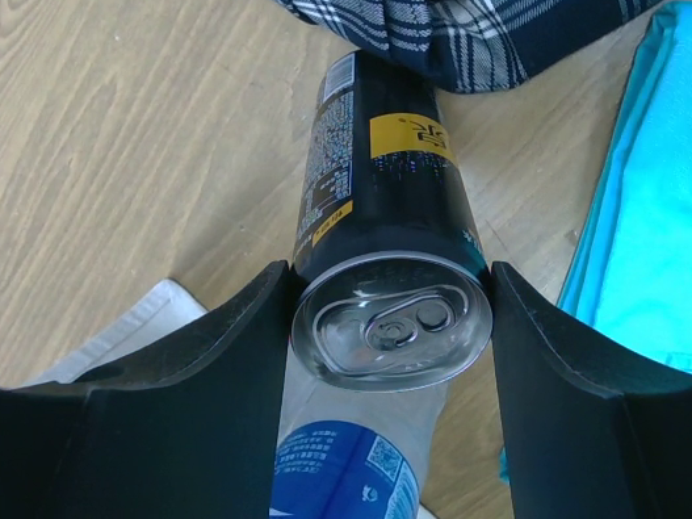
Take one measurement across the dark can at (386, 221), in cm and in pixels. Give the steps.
Physical span ≈ 5.2 cm
Edges: (299, 219), (474, 224)
Span in the image = √((474 − 299)² + (224 − 219)²) = 175 px
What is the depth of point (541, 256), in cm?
26.8
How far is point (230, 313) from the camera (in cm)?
10.4
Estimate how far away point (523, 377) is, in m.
0.100
